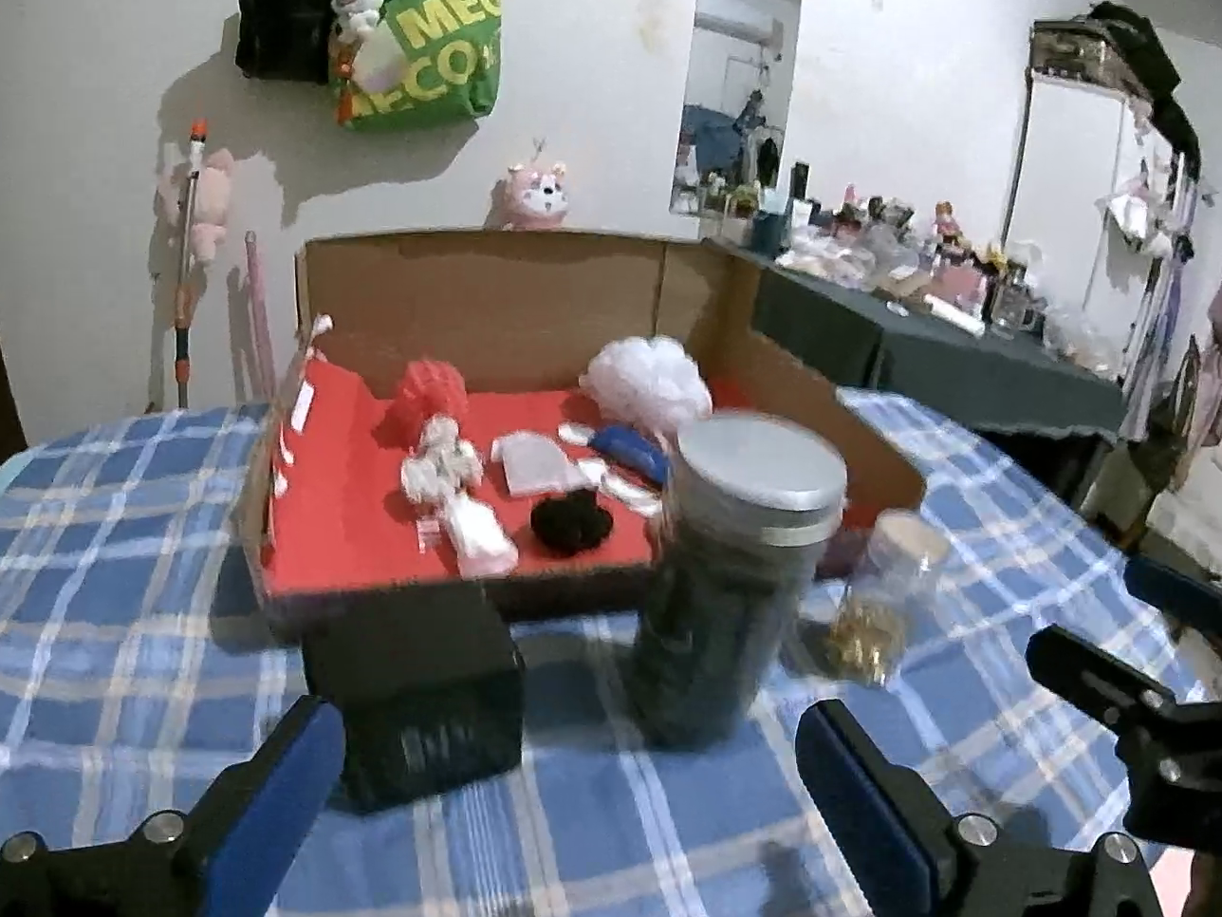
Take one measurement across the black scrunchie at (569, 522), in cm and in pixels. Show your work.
Physical span ≈ 4.2 cm
Edges: (534, 533), (611, 514)
Apparent span = √((611 − 534)² + (533 − 514)²) = 79 px
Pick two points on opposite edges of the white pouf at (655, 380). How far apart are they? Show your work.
Physical span ≈ 7.5 cm
Edges: (612, 419), (687, 353)
Apparent span = √((687 − 612)² + (419 − 353)²) = 100 px
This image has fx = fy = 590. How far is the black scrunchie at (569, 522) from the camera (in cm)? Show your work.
Depth = focal length × physical span / apparent span = 590 × 4.2 / 79 = 31.4 cm
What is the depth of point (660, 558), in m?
0.196
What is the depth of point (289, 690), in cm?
23.0
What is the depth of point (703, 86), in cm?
104.5
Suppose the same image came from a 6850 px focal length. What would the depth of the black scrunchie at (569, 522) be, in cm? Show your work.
Depth = focal length × physical span / apparent span = 6850 × 4.2 / 79 = 364.2 cm
